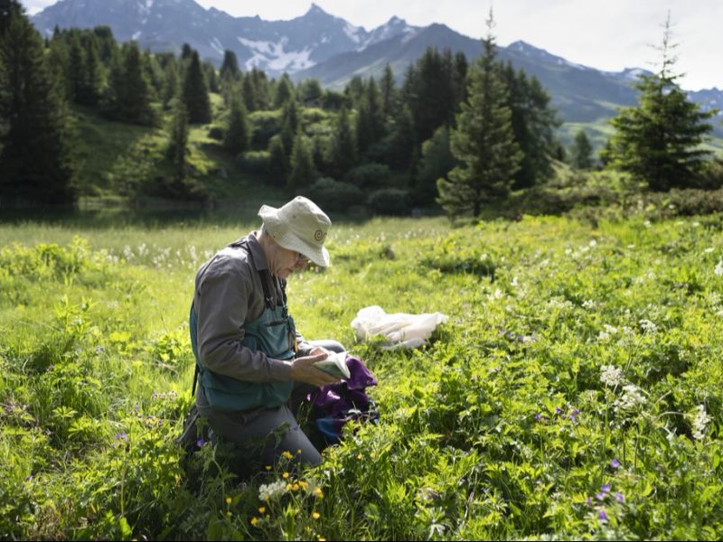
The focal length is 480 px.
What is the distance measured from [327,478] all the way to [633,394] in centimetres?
209

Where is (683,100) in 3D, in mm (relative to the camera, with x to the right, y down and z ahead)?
(13008, -6890, 19804)

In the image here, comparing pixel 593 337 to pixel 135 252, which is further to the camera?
pixel 135 252

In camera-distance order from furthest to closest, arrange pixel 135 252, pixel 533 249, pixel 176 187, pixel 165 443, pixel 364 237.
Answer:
pixel 176 187 > pixel 364 237 > pixel 135 252 > pixel 533 249 > pixel 165 443

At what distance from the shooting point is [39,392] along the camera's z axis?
432 cm

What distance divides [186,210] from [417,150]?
2867cm

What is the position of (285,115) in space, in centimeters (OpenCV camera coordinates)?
(-1175, -2392, 7338)

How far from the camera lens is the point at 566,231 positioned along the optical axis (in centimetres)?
1344

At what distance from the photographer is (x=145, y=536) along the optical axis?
2.76 meters

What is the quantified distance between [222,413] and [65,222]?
2545 centimetres

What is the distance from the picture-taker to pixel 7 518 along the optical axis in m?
2.70

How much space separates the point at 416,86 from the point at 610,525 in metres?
68.3

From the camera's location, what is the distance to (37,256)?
30.4ft

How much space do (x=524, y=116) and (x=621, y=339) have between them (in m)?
45.4

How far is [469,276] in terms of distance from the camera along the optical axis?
9.28 meters

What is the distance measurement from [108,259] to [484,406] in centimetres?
950

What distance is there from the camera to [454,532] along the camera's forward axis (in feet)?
9.18

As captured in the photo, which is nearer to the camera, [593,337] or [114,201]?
[593,337]

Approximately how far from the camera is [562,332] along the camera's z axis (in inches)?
214

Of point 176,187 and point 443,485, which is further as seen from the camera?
point 176,187

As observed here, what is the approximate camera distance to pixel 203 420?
11.0 feet

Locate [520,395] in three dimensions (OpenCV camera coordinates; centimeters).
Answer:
(131, 103, 402)

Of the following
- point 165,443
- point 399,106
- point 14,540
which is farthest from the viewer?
point 399,106
